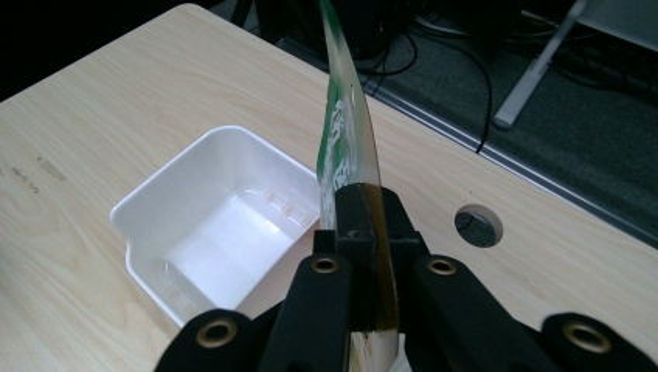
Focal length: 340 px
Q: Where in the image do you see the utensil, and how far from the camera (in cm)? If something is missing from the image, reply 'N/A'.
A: N/A
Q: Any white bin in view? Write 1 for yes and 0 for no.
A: 1
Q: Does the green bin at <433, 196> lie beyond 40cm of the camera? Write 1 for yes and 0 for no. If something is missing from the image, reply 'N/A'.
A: N/A
